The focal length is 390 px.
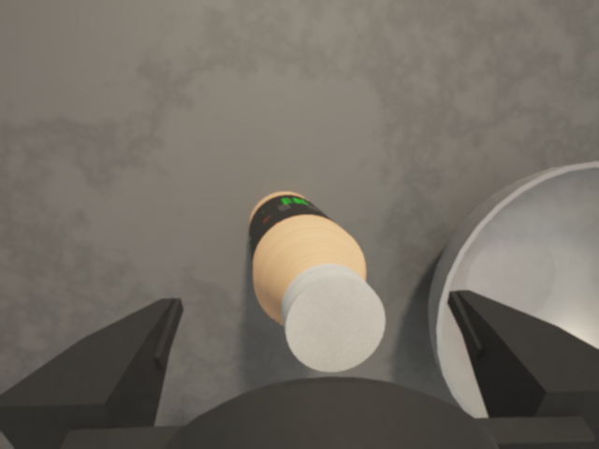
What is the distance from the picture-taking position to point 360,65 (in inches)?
9.28

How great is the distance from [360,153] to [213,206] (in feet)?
0.32

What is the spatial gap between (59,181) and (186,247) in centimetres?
8.1

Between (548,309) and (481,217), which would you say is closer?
(481,217)

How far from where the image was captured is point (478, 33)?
0.24m

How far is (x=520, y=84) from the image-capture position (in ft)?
0.83

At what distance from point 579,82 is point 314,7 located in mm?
184

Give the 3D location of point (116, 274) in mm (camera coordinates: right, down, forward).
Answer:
(-113, 31, 240)

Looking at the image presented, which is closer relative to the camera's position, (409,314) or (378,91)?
(378,91)

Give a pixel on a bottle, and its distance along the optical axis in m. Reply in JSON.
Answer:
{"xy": [321, 290], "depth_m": 0.111}

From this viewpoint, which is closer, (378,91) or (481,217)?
(481,217)

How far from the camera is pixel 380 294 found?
26.9cm

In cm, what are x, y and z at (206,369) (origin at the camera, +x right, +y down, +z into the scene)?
(-6.3, 9.8, 26.1)

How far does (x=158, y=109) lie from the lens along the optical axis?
0.735 ft

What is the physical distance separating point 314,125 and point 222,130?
56 millimetres

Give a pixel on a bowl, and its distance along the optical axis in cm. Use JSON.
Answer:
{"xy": [521, 266], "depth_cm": 27.6}

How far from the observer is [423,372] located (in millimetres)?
287

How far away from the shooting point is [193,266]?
9.66 inches

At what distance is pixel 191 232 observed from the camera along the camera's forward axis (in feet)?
0.79
